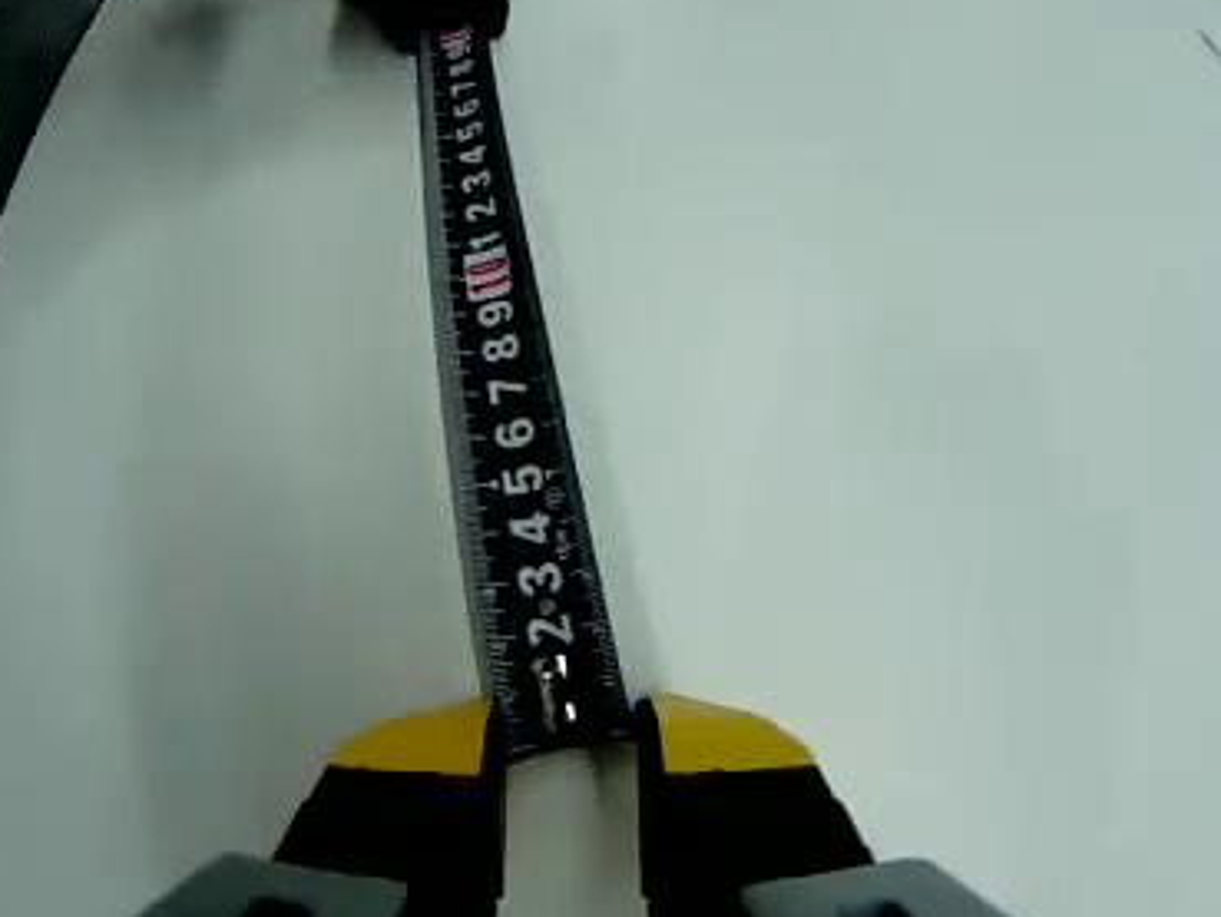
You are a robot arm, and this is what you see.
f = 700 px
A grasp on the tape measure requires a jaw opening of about 24 millimeters.
